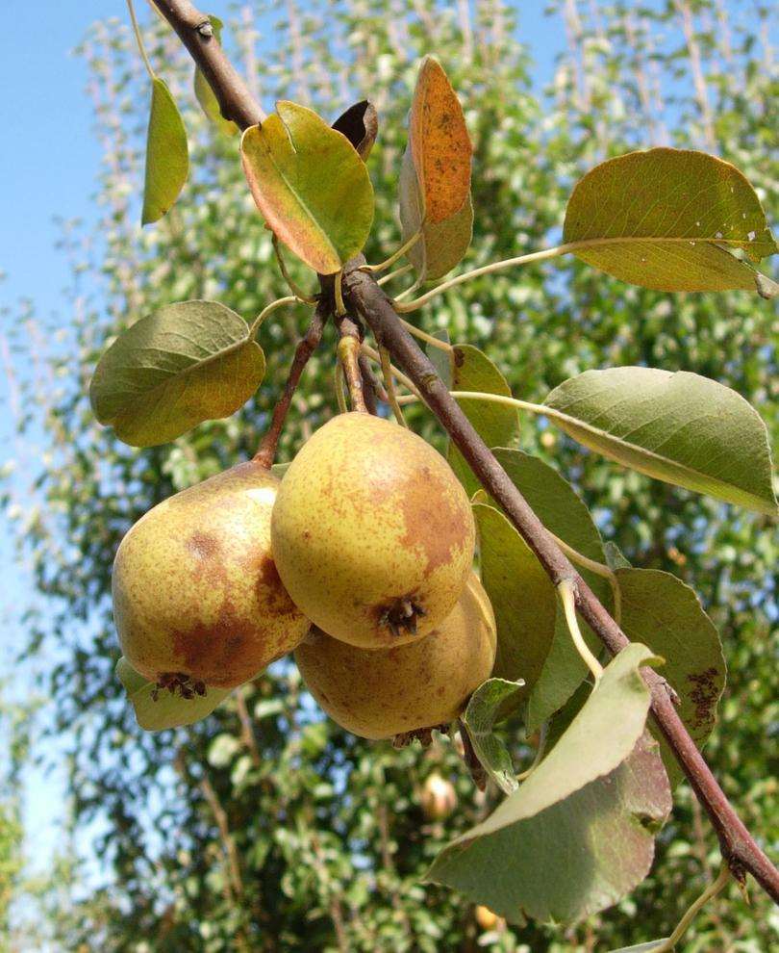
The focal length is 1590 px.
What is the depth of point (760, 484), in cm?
46.9
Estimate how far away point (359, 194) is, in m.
0.471
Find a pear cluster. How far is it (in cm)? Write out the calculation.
Position in the image: (317, 580)
Endpoints: (115, 575), (482, 589)
Span in the image = sqrt((482 - 115)^2 + (589 - 575)^2) = 367 px
Real span ≈ 10.5 cm
Depth = focal length * real span / span in the image = 1590 * 10.5 / 367 = 45.5 cm
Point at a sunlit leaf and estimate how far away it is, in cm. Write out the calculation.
Position in the image: (572, 814)
Endpoints: (499, 913), (651, 656)
Span in the image = sqrt((651 - 499)^2 + (913 - 656)^2) = 299 px
Real span ≈ 6.9 cm
Depth = focal length * real span / span in the image = 1590 * 6.9 / 299 = 36.7 cm
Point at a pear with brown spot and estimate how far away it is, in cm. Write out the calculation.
Position in the image: (371, 532)
Endpoints: (346, 415), (396, 644)
Span in the image = sqrt((396 - 346)^2 + (644 - 415)^2) = 234 px
Real span ≈ 6.4 cm
Depth = focal length * real span / span in the image = 1590 * 6.4 / 234 = 43.5 cm
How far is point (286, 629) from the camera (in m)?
0.462
